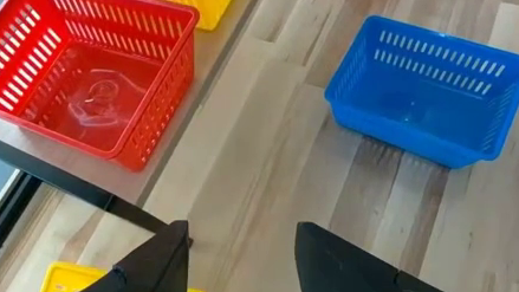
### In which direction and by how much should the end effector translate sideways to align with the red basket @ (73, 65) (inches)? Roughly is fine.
left by 5

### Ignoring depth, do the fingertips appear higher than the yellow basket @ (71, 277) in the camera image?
yes

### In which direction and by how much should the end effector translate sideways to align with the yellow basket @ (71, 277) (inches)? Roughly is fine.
left by 6

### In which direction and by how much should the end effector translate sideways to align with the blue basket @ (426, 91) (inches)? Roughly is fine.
right by 9

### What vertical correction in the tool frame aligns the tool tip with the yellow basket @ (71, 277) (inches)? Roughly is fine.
down by 6

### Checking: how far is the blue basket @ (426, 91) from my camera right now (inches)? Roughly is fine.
16

